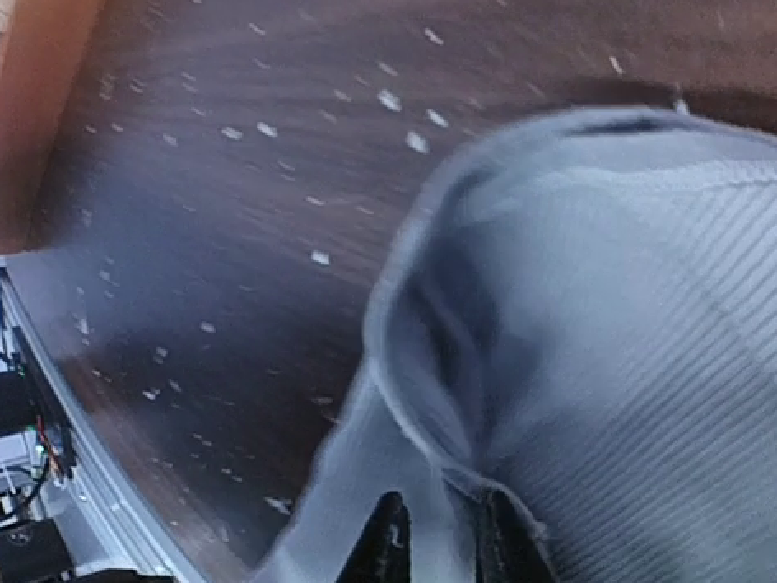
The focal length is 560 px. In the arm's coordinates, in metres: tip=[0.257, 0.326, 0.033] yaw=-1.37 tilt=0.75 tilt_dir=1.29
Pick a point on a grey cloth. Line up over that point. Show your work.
Grey cloth: at (654, 323)
Going straight down, the gripper lands at: (469, 498)
Offset right in the image: about 0.029 m
Offset up in the image: about 0.037 m
Image right, in the arm's axes = (cos(yaw), sin(yaw)) = (cos(-1.37), sin(-1.37)) = (0.199, -0.980)
Image up, in the arm's axes = (-sin(yaw), cos(yaw)) = (0.980, 0.199)
Move = offset right * image right + offset up * image up = 0.029 * (0.199, -0.980) + 0.037 * (0.980, 0.199) = (0.042, -0.021) m
Target = tip + move = (0.257, 0.326) + (0.042, -0.021) = (0.299, 0.305) m
Distance to move = sqrt(0.042^2 + (-0.021)^2) = 0.047 m
Lined up to begin with (within 0.02 m)? 0.047 >= 0.02, so no
